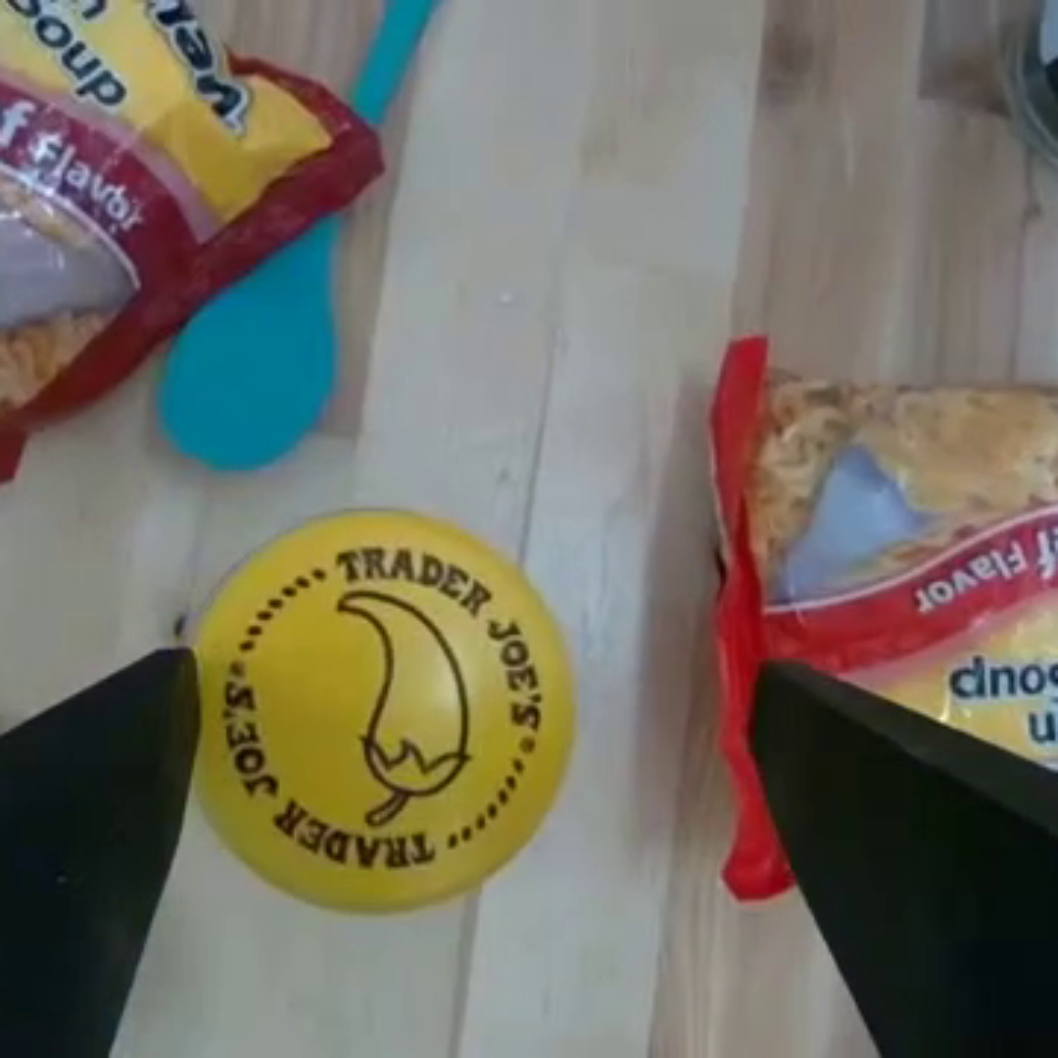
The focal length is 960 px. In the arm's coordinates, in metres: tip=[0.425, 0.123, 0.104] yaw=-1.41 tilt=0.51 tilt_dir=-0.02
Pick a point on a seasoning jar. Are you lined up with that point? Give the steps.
Seasoning jar: at (383, 706)
Spot straight below the gripper: (473, 692)
Gap right in the picture ≈ -0.011 m
Gap up in the picture ≈ -0.002 m
Picture right, in the arm's axes = (cos(yaw), sin(yaw)) = (cos(-1.41), sin(-1.41)) = (0.160, -0.987)
Picture up, in the arm's axes = (-sin(yaw), cos(yaw)) = (0.987, 0.160)
Move = gap right × picture right + gap up × picture up = -0.011 × (0.160, -0.987) + (-0.002) × (0.987, 0.160) = (-0.004, 0.011) m
Target = tip + move = (0.425, 0.123) + (-0.004, 0.011) = (0.421, 0.134) m
Length of the move = √((-0.004)² + 0.011²) = 0.012 m
Lined up (within 0.02 m)? 0.012 < 0.02, so yes
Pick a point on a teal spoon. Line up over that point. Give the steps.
Teal spoon: at (274, 310)
Spot straight below the gripper: (473, 692)
Gap right in the picture ≈ -0.027 m
Gap up in the picture ≈ 0.083 m
Picture right, in the arm's axes = (cos(yaw), sin(yaw)) = (cos(-1.41), sin(-1.41)) = (0.160, -0.987)
Picture up, in the arm's axes = (-sin(yaw), cos(yaw)) = (0.987, 0.160)
Move = gap right × picture right + gap up × picture up = -0.027 × (0.160, -0.987) + 0.083 × (0.987, 0.160) = (0.078, 0.040) m
Target = tip + move = (0.425, 0.123) + (0.078, 0.040) = (0.503, 0.163) m
Length of the move = √(0.078² + 0.040²) = 0.088 m
Already lined up (within 0.02 m)? 0.088 ≥ 0.02, so no
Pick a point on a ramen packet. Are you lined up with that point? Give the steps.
Ramen packet: at (1015, 574)
Spot straight below the gripper: (473, 692)
Gap right in the picture ≈ 0.123 m
Gap up in the picture ≈ 0.021 m
Picture right, in the arm's axes = (cos(yaw), sin(yaw)) = (cos(-1.41), sin(-1.41)) = (0.160, -0.987)
Picture up, in the arm's axes = (-sin(yaw), cos(yaw)) = (0.987, 0.160)
Move = gap right × picture right + gap up × picture up = 0.123 × (0.160, -0.987) + 0.021 × (0.987, 0.160) = (0.040, -0.118) m
Target = tip + move = (0.425, 0.123) + (0.040, -0.118) = (0.465, 0.005) m
Length of the move = √(0.040² + (-0.118)²) = 0.125 m
Lined up (within 0.02 m)? 0.125 ≥ 0.02, so no
